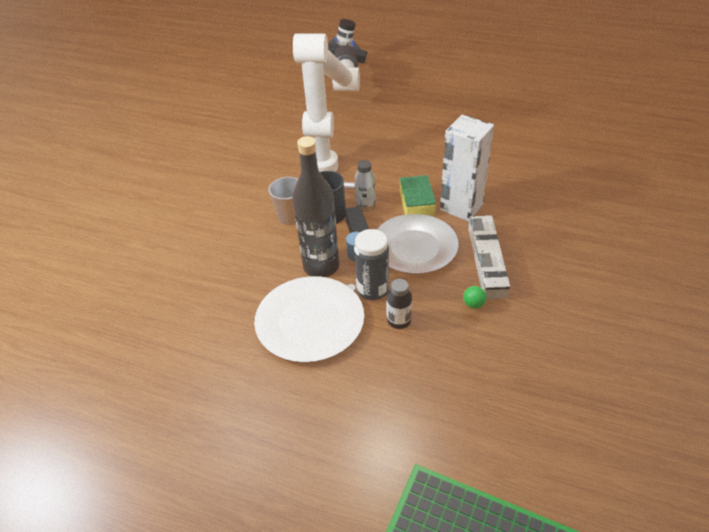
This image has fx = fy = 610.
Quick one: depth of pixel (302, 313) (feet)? Roughly 3.8 ft.
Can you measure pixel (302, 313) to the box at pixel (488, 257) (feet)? About 1.2 ft apart.
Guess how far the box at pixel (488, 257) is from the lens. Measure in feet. The box at pixel (488, 257) sits about 4.0 ft away.
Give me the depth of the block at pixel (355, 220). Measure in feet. The camera is 4.2 ft from the block at pixel (355, 220).
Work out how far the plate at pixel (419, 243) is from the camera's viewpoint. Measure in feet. 4.2 ft or so.
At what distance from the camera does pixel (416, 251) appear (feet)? 4.2 ft, roughly.
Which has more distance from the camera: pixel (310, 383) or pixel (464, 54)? The more distant is pixel (464, 54).
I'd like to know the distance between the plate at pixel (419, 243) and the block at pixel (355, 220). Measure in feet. Somewhere around 0.5 ft.
